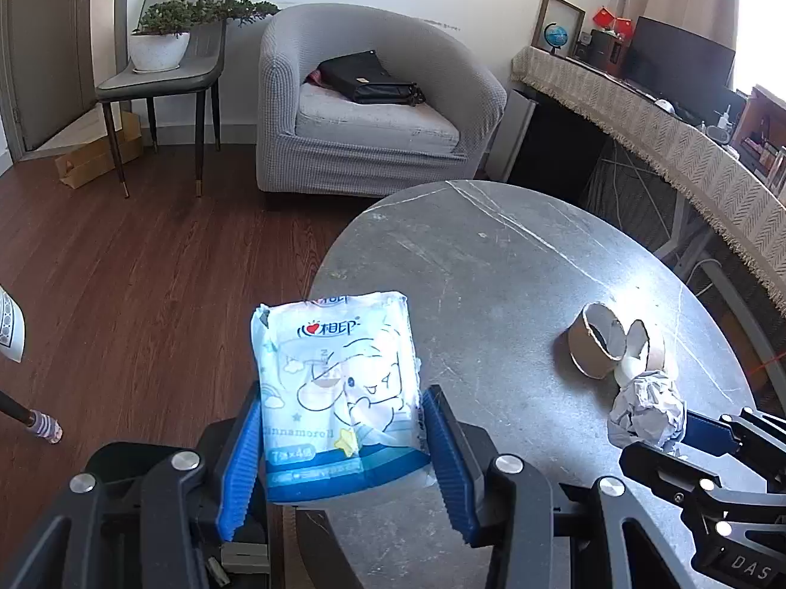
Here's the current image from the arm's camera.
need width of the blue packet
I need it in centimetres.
About 4.9 cm.
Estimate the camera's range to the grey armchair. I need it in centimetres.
93.7 cm.
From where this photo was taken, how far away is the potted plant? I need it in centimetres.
84.1 cm, roughly.
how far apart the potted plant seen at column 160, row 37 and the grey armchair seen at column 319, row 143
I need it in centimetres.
It comes to 66.5 cm.
